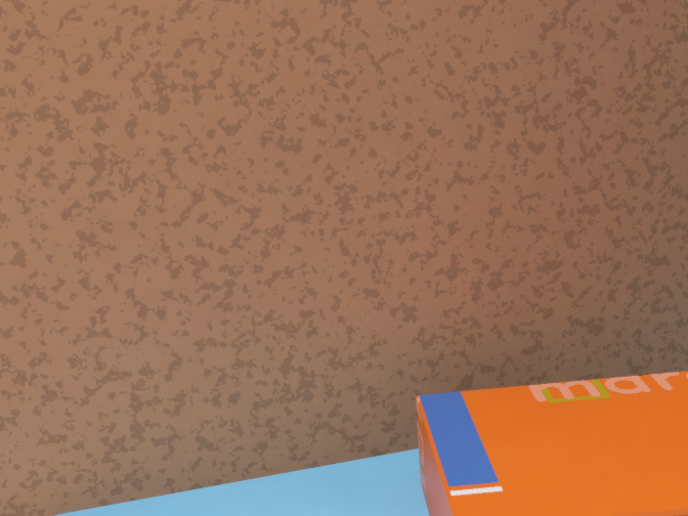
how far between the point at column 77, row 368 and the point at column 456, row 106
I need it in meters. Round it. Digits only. 0.12
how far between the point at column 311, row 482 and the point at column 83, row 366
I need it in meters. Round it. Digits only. 0.07
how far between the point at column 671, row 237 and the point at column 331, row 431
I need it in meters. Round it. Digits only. 0.11
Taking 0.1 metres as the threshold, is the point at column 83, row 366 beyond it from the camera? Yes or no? yes
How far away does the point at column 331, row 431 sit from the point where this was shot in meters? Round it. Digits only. 0.27
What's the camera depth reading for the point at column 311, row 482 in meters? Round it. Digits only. 0.26
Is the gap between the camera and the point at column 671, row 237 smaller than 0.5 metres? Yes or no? yes
